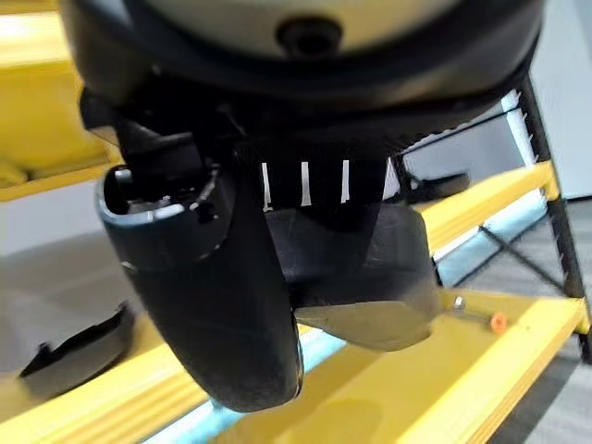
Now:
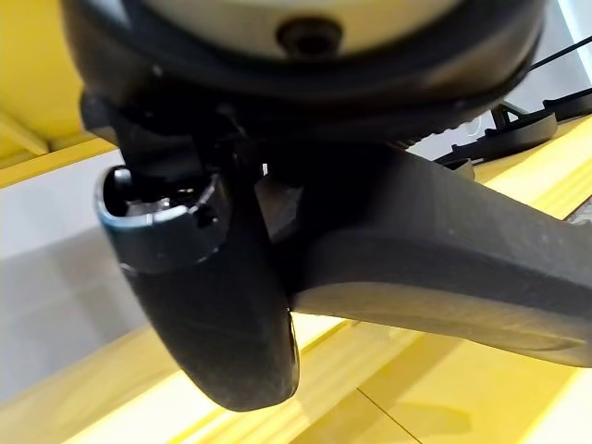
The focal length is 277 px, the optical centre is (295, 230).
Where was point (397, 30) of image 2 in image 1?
on the gripper
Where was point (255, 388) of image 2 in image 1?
on the gripper
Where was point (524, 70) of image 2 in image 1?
on the gripper
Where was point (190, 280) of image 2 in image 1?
on the gripper
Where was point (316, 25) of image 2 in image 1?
on the gripper
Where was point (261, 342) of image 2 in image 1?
on the gripper
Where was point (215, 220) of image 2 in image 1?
on the gripper
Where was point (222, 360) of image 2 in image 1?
on the gripper
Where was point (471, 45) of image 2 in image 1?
on the gripper
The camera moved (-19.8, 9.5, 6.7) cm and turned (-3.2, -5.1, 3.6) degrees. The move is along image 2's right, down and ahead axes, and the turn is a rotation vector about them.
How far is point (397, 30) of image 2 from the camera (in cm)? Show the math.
In image 1: it moves with the camera, so can't triangulate
Estimated depth: about 4.9 cm
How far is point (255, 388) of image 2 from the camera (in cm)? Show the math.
In image 1: it moves with the camera, so can't triangulate
Estimated depth: about 9.0 cm
